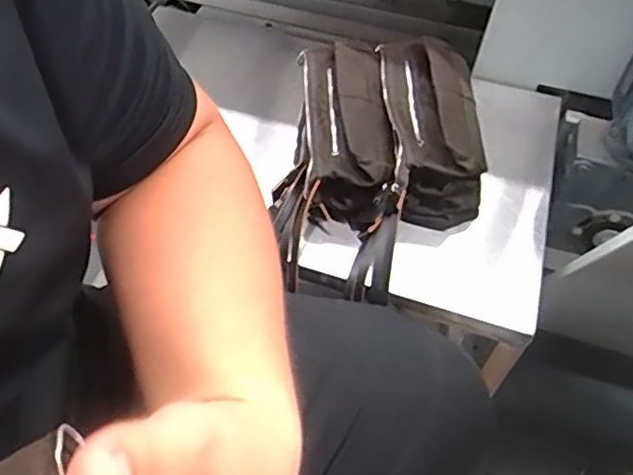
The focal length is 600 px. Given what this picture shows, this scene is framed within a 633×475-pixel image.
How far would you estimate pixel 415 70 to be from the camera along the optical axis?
2.715 feet

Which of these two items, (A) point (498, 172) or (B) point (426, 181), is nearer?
(B) point (426, 181)

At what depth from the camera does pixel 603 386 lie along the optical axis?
1198 millimetres

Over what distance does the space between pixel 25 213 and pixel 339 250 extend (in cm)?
54.8

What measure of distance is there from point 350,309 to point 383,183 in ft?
0.706

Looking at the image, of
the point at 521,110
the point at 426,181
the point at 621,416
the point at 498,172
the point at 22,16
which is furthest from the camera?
the point at 621,416

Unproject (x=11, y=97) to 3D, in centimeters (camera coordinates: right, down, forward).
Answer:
(-11.2, -5.1, 21.7)

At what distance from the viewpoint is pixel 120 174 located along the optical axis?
310 mm

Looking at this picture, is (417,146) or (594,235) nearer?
(417,146)

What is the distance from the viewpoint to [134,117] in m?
0.308

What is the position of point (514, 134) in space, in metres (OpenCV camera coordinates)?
(0.299, -0.156, 0.943)

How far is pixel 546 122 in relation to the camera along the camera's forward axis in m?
0.929

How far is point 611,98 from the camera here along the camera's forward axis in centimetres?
94.0

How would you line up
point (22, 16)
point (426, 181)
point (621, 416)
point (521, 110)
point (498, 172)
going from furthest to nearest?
point (621, 416) > point (521, 110) > point (498, 172) > point (426, 181) > point (22, 16)

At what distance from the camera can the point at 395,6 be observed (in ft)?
4.732

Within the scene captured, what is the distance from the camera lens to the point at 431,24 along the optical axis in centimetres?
139.4

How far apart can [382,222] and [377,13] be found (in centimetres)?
88.2

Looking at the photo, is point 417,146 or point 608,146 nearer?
point 417,146

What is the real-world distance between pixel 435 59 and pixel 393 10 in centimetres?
70.5

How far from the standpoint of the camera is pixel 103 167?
296 mm

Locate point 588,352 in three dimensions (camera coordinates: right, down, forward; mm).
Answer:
(533, 228, 1214)

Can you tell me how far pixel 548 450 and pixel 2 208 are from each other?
0.973 metres

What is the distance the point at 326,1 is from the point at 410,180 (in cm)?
92.1
